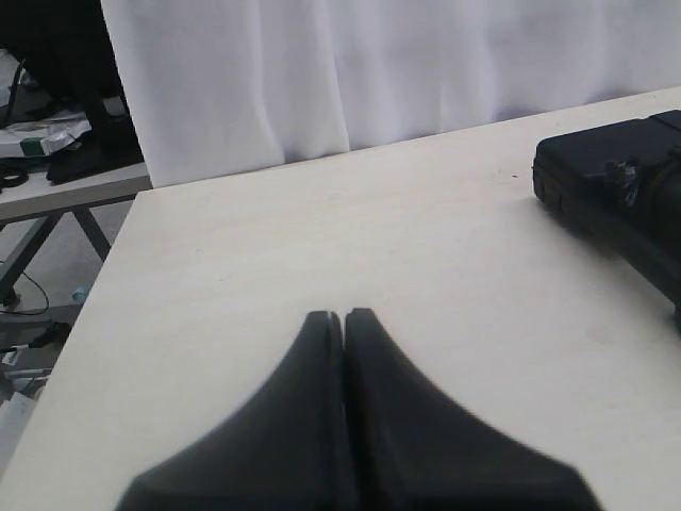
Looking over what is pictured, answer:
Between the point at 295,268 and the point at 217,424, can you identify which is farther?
the point at 295,268

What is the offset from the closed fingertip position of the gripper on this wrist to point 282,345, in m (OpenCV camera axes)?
(-0.044, 0.056, 0.282)

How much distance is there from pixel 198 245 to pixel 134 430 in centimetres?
23.3

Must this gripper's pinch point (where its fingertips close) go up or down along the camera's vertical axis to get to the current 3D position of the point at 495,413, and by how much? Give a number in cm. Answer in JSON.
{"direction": "down", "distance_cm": 7.9}

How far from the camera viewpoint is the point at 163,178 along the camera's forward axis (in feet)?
2.31

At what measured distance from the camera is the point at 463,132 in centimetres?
69.1

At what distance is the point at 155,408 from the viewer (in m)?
0.37

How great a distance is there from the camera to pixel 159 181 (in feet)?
2.31

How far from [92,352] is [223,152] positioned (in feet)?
1.08

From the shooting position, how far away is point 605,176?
41.9cm

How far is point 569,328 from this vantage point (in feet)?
1.21

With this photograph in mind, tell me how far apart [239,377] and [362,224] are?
0.707ft

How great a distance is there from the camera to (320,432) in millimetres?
67

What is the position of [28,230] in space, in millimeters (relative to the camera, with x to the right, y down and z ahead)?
(-757, -2, 1291)

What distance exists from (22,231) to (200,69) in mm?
926

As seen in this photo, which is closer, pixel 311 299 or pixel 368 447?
pixel 368 447

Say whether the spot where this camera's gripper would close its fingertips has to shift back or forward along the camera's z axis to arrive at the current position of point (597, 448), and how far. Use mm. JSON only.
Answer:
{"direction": "forward", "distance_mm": 172}

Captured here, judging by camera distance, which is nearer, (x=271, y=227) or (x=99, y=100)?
(x=271, y=227)

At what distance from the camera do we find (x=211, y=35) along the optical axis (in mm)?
608

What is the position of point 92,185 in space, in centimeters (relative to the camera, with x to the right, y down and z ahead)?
(-35.3, -6.6, 75.7)

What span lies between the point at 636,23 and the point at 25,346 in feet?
4.48

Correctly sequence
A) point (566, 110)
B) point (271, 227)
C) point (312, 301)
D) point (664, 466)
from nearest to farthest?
1. point (664, 466)
2. point (312, 301)
3. point (271, 227)
4. point (566, 110)

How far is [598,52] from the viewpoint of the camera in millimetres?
681

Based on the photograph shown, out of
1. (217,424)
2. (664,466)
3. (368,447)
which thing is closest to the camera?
(368,447)

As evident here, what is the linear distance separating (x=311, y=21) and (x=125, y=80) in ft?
0.77

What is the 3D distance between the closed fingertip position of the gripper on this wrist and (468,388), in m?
0.25

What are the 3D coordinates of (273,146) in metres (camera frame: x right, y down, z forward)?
(-0.084, -0.112, 0.687)
